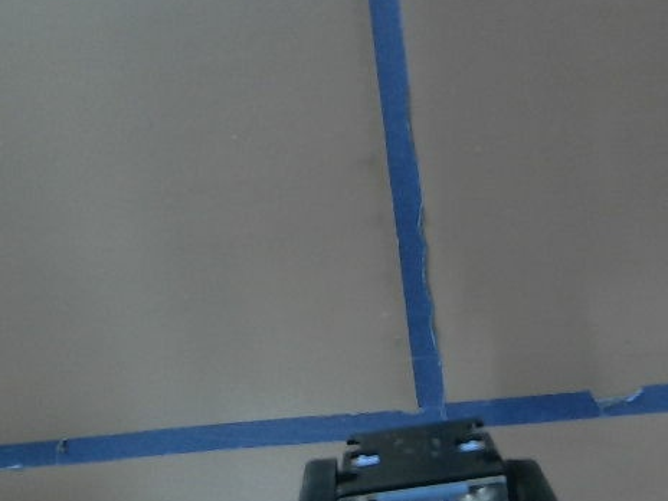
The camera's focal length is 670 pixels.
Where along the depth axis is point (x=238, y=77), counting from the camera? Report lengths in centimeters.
22.7 cm

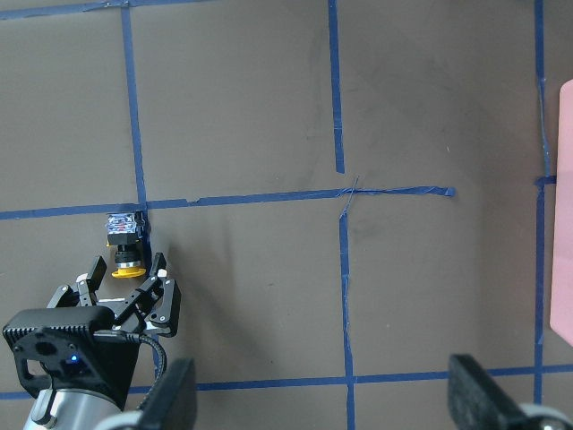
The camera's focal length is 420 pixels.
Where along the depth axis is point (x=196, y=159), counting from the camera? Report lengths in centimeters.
49.7 cm

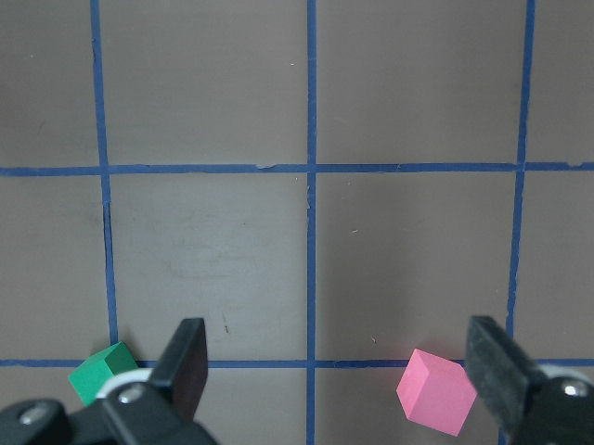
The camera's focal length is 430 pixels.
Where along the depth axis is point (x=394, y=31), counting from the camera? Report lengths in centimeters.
47.1 cm

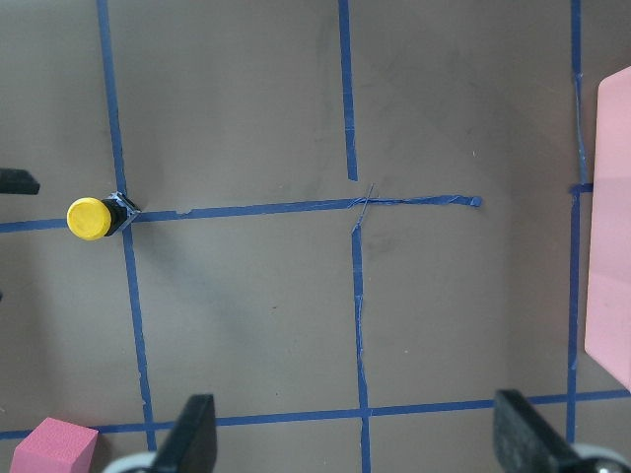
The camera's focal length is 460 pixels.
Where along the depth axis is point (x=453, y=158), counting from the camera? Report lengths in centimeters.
47.5 cm

